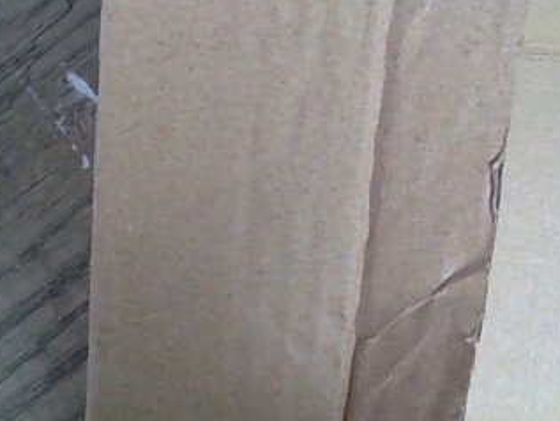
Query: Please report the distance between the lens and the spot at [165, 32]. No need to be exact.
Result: 8 cm
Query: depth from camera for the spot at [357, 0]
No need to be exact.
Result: 8 cm
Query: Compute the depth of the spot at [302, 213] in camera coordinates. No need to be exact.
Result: 8 cm
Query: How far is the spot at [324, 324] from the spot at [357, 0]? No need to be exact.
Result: 4 cm
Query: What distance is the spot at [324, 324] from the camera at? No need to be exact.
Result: 8 cm
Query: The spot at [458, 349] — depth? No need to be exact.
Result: 8 cm
